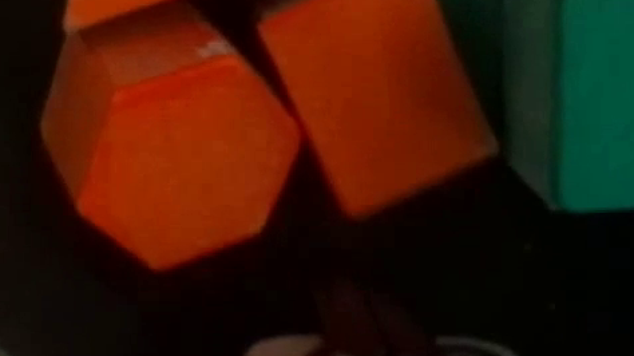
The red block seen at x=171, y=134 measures 3cm across.
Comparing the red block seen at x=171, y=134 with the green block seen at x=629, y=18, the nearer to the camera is the green block.
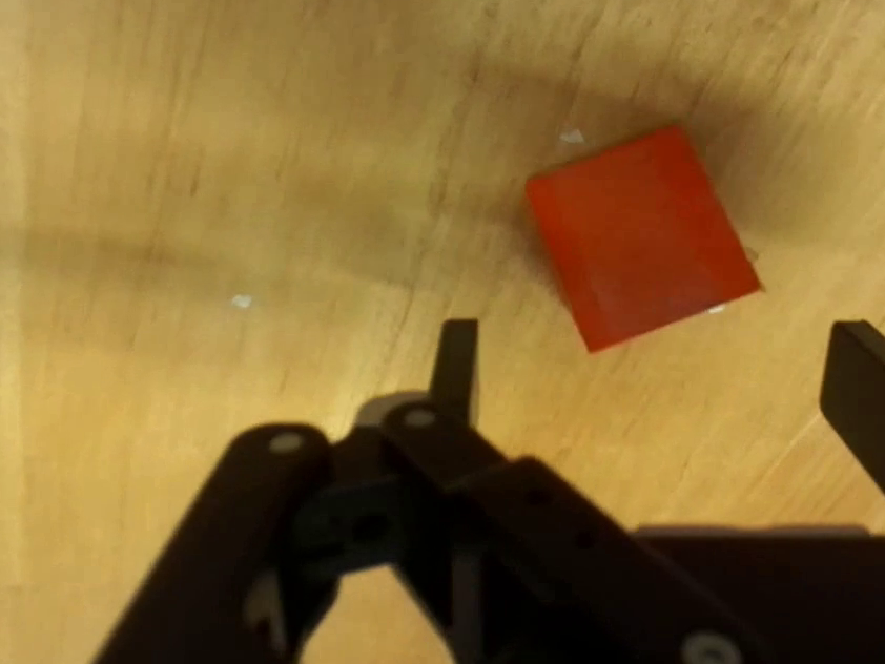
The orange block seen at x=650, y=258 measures 4cm across.
